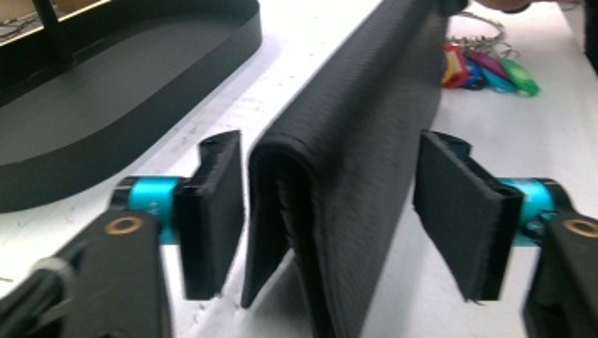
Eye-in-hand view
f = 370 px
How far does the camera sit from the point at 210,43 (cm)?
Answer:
34.1
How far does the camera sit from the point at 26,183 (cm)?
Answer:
18.1
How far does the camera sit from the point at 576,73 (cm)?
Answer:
28.2
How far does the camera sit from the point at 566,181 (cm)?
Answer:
19.7
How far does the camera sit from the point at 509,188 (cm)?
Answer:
7.6
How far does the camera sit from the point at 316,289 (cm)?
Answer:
10.0
